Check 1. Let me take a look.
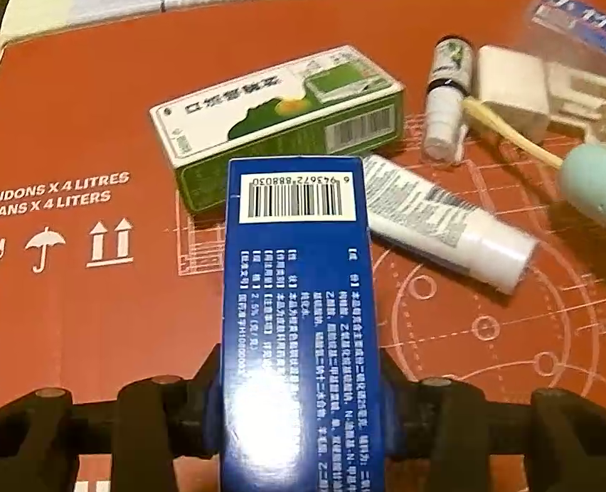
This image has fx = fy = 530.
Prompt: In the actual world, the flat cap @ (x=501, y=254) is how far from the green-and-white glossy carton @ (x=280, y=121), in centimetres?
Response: The flat cap @ (x=501, y=254) and the green-and-white glossy carton @ (x=280, y=121) are 11.2 cm apart.

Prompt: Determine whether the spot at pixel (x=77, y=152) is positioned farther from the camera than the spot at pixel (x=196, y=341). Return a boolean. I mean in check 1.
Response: True

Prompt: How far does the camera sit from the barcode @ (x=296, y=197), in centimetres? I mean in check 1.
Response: The camera is separated from the barcode @ (x=296, y=197) by 14.0 cm.

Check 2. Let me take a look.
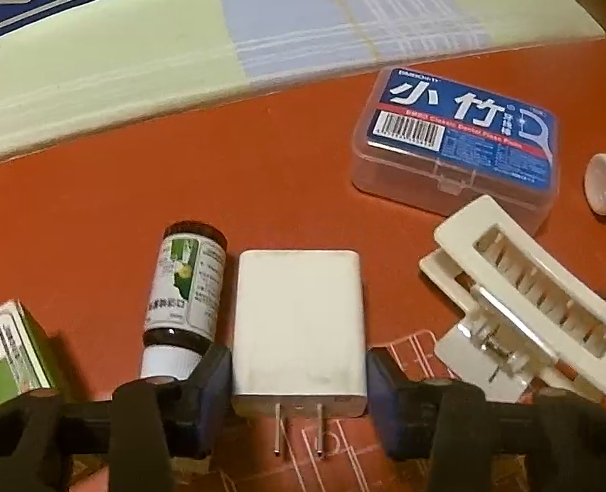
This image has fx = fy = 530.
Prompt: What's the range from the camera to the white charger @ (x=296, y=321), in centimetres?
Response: The distance between the camera and the white charger @ (x=296, y=321) comes out to 15.4 cm.

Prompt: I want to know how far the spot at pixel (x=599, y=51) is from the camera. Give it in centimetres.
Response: The distance between the lens and the spot at pixel (x=599, y=51) is 28.7 cm.

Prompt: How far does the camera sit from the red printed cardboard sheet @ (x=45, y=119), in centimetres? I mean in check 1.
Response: The distance between the lens and the red printed cardboard sheet @ (x=45, y=119) is 29.1 cm.

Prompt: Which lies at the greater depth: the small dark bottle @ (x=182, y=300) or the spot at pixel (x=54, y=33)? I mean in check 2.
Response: Looking at the small dark bottle @ (x=182, y=300) and the spot at pixel (x=54, y=33), the one further back is the spot at pixel (x=54, y=33).

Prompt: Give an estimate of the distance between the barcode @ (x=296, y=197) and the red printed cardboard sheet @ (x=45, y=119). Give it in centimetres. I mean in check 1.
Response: A straight line from the barcode @ (x=296, y=197) to the red printed cardboard sheet @ (x=45, y=119) would be 22.6 cm long.

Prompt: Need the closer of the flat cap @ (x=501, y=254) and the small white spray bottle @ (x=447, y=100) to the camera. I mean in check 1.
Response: Measured from the camera, the closer of the flat cap @ (x=501, y=254) and the small white spray bottle @ (x=447, y=100) is the flat cap.

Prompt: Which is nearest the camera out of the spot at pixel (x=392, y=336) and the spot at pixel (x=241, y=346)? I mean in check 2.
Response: When the spot at pixel (x=392, y=336) and the spot at pixel (x=241, y=346) are compared by distance to the camera, the closer is the spot at pixel (x=241, y=346).

